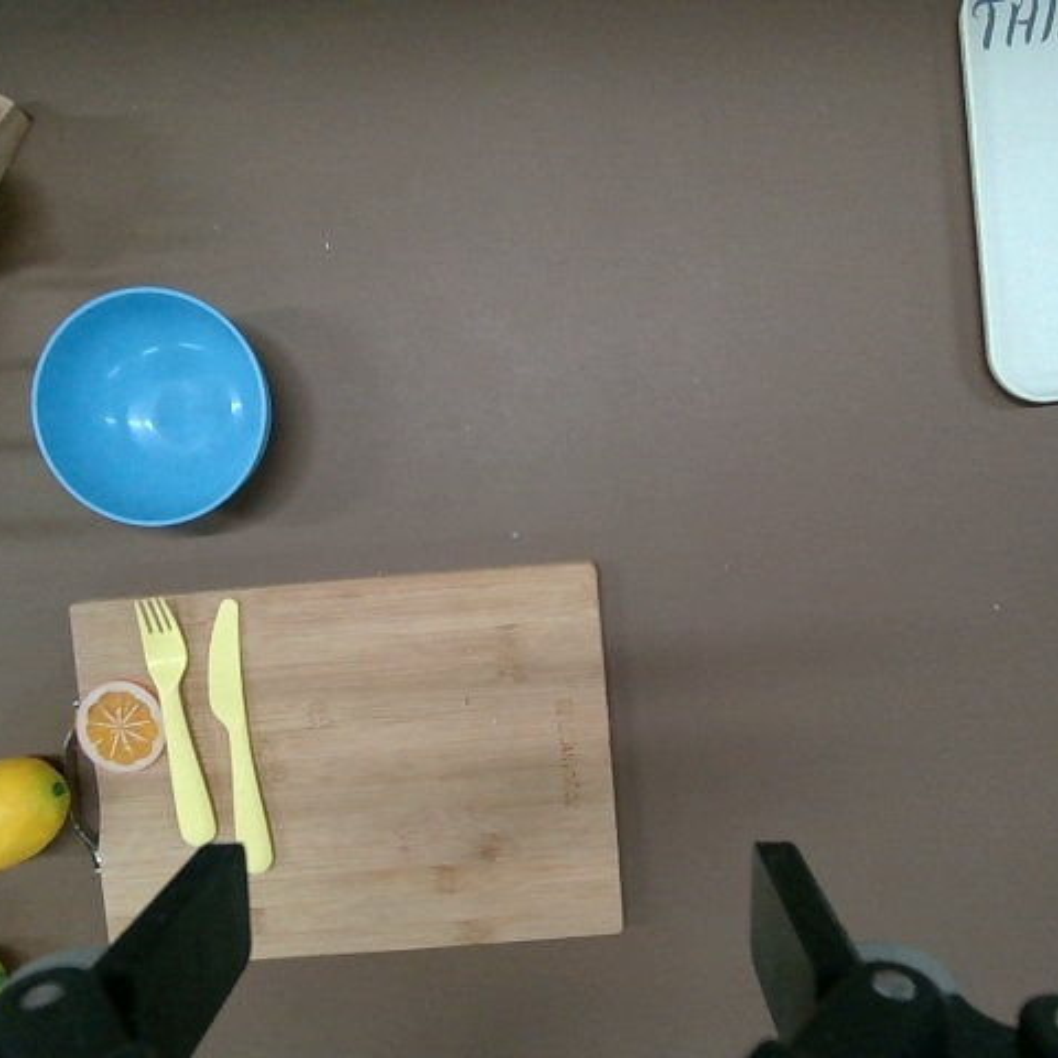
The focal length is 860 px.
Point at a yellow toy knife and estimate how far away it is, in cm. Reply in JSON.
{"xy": [228, 684], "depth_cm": 52.8}
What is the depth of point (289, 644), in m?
0.529
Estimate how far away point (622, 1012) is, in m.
0.554
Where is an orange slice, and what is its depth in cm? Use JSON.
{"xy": [120, 715], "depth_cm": 52.8}
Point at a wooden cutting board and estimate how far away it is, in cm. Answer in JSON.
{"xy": [428, 710], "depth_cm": 53.1}
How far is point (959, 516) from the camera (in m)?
0.535
